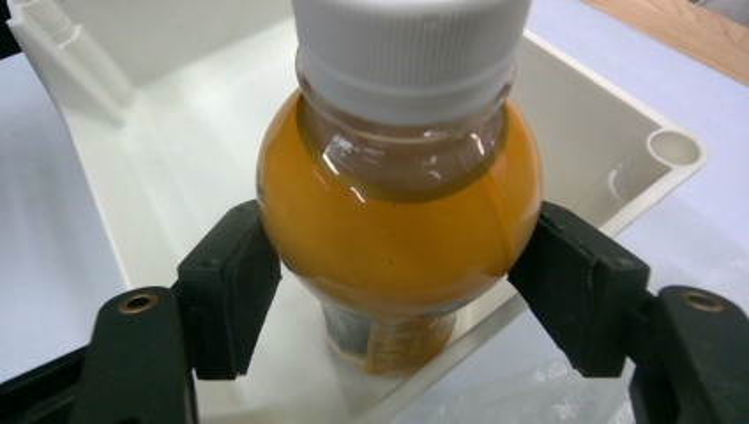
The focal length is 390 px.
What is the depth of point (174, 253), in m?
0.215
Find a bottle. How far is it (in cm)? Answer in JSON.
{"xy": [398, 168], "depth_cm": 5.9}
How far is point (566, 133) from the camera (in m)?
0.170
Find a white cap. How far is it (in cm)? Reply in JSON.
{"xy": [407, 60], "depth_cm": 4.7}
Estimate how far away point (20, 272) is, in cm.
21.9
